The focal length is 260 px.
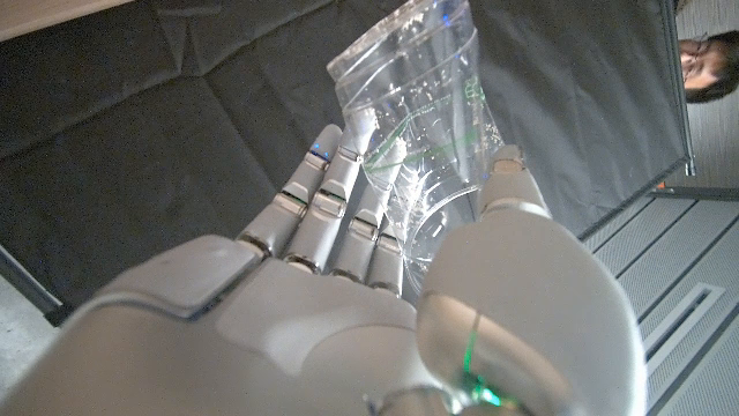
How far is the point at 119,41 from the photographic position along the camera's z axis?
412 millimetres

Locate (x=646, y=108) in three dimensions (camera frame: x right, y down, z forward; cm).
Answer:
(84.3, -31.3, 79.6)

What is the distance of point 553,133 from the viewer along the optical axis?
27.71 inches

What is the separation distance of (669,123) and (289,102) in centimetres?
118.0

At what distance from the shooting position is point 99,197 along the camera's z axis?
432mm

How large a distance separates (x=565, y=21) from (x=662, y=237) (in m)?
1.74

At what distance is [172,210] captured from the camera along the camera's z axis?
461 mm

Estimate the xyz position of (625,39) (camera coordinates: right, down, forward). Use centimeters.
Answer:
(71.9, -47.0, 73.5)

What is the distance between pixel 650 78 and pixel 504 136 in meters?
0.57

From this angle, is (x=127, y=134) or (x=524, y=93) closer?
(x=127, y=134)

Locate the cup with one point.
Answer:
(417, 127)

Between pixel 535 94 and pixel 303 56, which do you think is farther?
pixel 535 94

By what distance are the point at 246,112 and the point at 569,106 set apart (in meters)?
0.82

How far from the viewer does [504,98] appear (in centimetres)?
64.0

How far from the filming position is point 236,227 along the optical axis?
19.65 inches

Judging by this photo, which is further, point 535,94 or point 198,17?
point 535,94

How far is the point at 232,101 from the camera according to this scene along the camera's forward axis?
1.555ft

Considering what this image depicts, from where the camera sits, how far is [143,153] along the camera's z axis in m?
0.44
